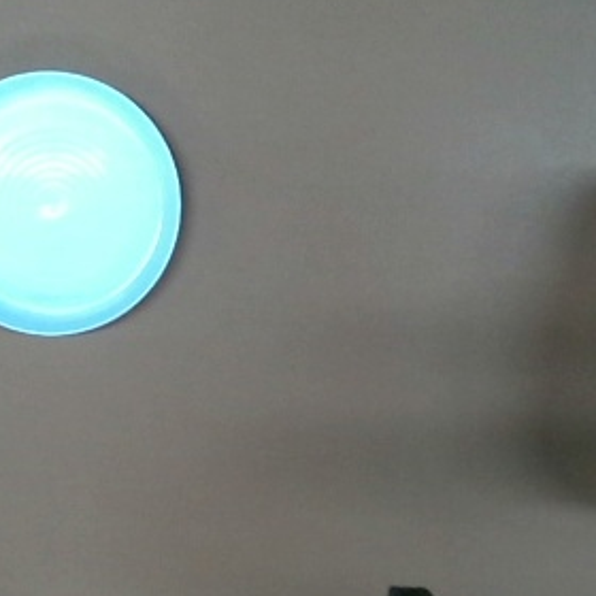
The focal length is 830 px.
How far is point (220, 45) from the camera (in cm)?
58.8
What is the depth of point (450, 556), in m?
0.630
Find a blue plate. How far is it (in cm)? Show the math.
Pixel: (52, 194)
Edges: (50, 73), (50, 335)
Apparent size = 335 - 73 = 262 px
Actual size ≈ 18.5 cm
Distance = focal length × actual size / apparent size = 830 × 18.5 / 262 = 58.6 cm
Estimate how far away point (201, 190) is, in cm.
59.9
